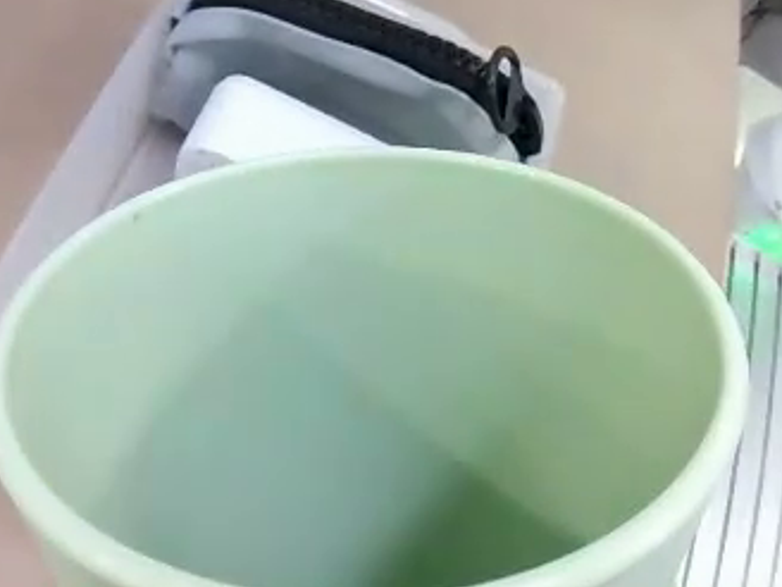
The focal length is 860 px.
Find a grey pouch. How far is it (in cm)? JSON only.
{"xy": [396, 82], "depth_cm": 38.9}
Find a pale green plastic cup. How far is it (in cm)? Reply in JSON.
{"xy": [361, 433], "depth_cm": 14.1}
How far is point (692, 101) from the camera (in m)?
0.595
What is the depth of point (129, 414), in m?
0.116
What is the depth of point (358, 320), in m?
0.131
